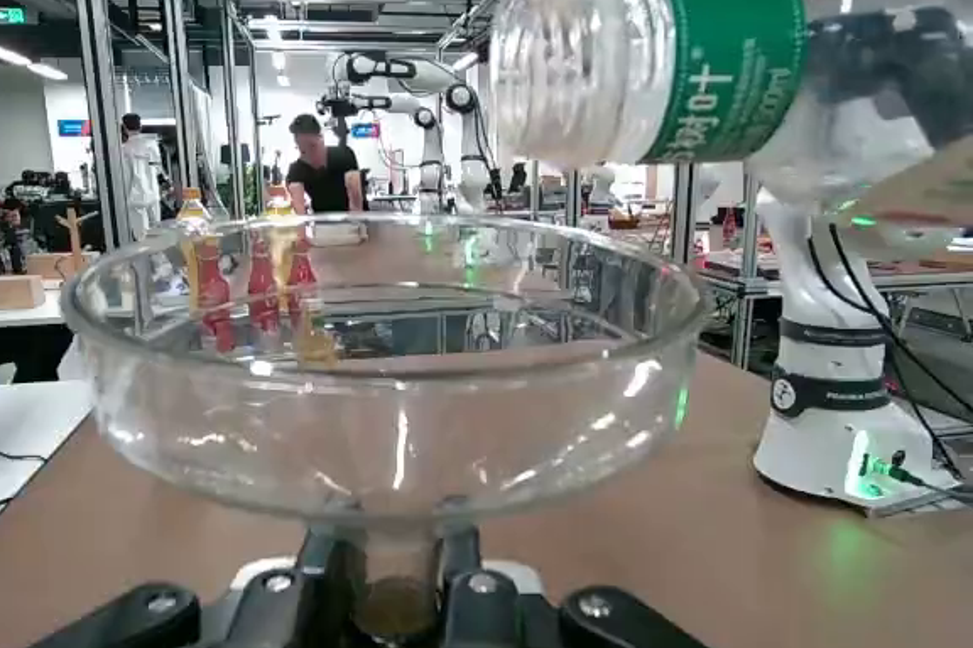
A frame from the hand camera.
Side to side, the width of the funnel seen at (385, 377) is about 103 mm.
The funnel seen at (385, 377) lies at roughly 99 mm from the camera.
